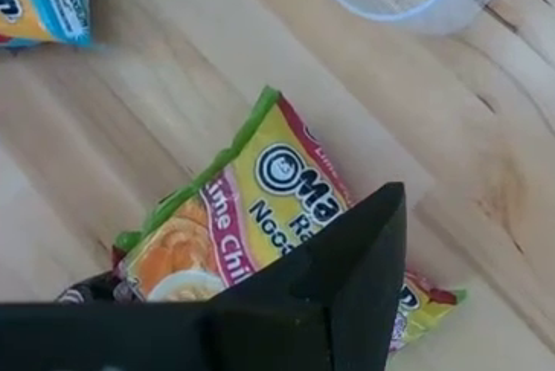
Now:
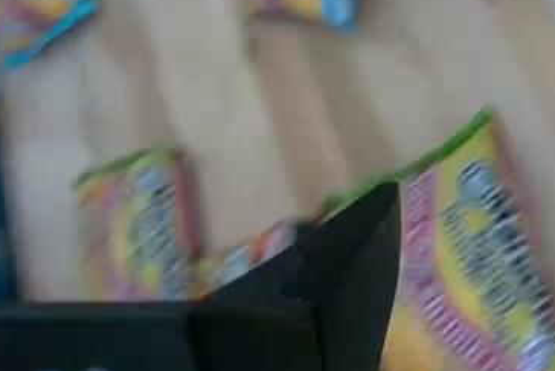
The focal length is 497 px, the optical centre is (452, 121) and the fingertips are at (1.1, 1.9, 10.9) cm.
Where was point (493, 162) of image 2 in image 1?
[291, 143]
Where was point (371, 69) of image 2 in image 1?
[131, 81]
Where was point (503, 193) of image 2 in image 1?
[310, 171]
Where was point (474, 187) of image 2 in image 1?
[277, 174]
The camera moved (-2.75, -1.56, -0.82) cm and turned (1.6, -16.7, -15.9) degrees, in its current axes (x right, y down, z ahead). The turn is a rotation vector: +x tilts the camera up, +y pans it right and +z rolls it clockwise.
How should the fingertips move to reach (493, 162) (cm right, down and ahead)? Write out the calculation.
Match in image 1: (291, 143)
Lens distortion: small
Without the rotation = (291, 143) rotated by (-1.6, 16.7, 15.9) degrees = (438, 132)
Shift in x = 438 − 493 = -55 px
Pixels from centre = 438 − 452 = -14 px
Depth = (focal length × move right − pixels from centre × move ahead) / shift = (497 × (-2.75) − (-14) × (-0.82)) / (-55) = (-1366.75 − 11.48) / (-55) = -1378.23 / (-55) = 25.1 cm
Right of the camera = (x − centre x) × depth / focal length = (493 − 452) × 25.1 / 497 = 2.1 cm
Down from the camera = (y − centre y) × depth / focal length = (162 − 121) × 25.1 / 497 = 2.1 cm
From the fingertips = (right, down, depth) − fingertips = (2.1, 2.1, 25.1) − (1.1, 1.9, 10.9) = (1.0, 0.2, 14.2) cm
Between the fingers? no
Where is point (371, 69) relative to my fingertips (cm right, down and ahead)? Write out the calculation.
Match in image 1: (131, 81)
Lens distortion: small
Without the rotation = (131, 81) rotated by (-1.6, 16.7, 15.9) degrees = (325, 42)
Shift in x = 325 − 371 = -46 px
Pixels from centre = 325 − 452 = -127 px
Depth = (focal length × move right − pixels from centre × move ahead) / shift = (497 × (-2.75) − (-127) × (-0.82)) / (-46) = (-1366.75 − 104.14) / (-46) = -1470.89 / (-46) = 32.0 cm
Right of the camera = (x − centre x) × depth / focal length = (371 − 452) × 32.0 / 497 = -5.2 cm
Down from the camera = (y − centre y) × depth / focal length = (69 − 121) × 32.0 / 497 = -3.3 cm
From the fingertips = (right, down, depth) − fingertips = (-5.2, -3.3, 32.0) − (1.1, 1.9, 10.9) = (-6.3, -5.2, 21.1) cm
Between the fingers? no
